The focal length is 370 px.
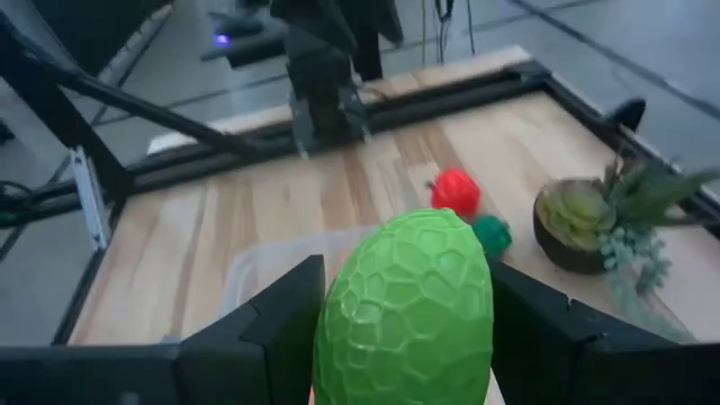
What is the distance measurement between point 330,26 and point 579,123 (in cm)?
42.1

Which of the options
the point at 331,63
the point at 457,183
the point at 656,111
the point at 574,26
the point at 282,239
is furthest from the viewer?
the point at 574,26

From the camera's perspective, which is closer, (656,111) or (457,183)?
(457,183)

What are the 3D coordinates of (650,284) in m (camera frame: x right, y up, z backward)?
(0.265, -0.073, -0.332)

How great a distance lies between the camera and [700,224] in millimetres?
383

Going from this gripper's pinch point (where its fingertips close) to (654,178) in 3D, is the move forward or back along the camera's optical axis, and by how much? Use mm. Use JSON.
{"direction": "forward", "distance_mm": 197}

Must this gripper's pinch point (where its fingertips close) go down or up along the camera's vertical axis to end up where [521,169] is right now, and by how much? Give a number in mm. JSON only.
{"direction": "up", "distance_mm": 67}

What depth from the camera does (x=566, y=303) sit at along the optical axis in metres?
0.07

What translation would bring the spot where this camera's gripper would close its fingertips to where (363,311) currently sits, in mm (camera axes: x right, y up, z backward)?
(-10, -3, 34)

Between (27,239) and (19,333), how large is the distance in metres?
0.20

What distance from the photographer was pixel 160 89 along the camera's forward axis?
2910mm

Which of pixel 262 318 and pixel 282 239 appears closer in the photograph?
pixel 262 318

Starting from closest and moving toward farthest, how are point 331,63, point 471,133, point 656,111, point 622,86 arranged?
point 331,63 → point 471,133 → point 656,111 → point 622,86

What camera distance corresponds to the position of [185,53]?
11.187 ft

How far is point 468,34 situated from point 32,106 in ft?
9.81

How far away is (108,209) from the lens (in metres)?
0.57

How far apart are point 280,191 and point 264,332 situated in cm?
49.8

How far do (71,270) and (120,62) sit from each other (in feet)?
12.19

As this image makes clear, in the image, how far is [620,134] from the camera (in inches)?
19.20

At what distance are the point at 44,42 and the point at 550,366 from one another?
25.39 inches

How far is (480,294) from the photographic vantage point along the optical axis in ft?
0.26

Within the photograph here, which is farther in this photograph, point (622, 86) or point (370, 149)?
point (622, 86)

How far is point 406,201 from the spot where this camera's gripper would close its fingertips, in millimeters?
384

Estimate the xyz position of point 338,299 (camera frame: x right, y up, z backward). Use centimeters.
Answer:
(-0.5, -2.1, -8.1)

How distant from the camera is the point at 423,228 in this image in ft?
0.28

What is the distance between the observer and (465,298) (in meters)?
0.07

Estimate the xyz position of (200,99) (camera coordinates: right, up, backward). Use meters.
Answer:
(-1.186, 0.772, -2.665)
